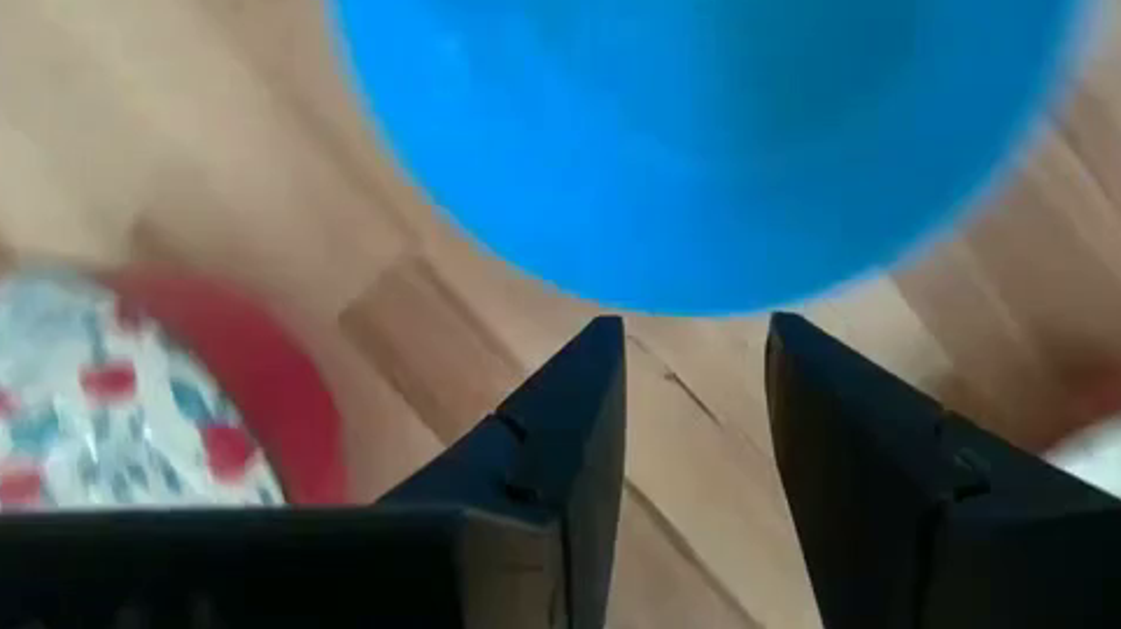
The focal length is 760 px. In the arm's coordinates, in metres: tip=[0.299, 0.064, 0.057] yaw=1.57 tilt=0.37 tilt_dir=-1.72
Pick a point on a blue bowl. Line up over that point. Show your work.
Blue bowl: pixel (707, 3)
Spot straight below the gripper: (786, 215)
Error right in the picture ≈ -0.019 m
Error up in the picture ≈ 0.045 m
Picture right, in the arm's axes = (cos(yaw), sin(yaw)) = (cos(1.57), sin(1.57)) = (0.001, 1.000)
Picture up, in the arm's axes = (-sin(yaw), cos(yaw)) = (-1.000, 0.001)
Move = error right × picture right + error up × picture up = -0.019 × (0.001, 1.000) + 0.045 × (-1.000, 0.001) = (-0.045, -0.019) m
New position = tip + move = (0.299, 0.064) + (-0.045, -0.019) = (0.254, 0.045) m
Distance to move = √((-0.045)² + (-0.019)²) = 0.049 m
Lined up already (within 0.02 m)? 0.049 ≥ 0.02, so no
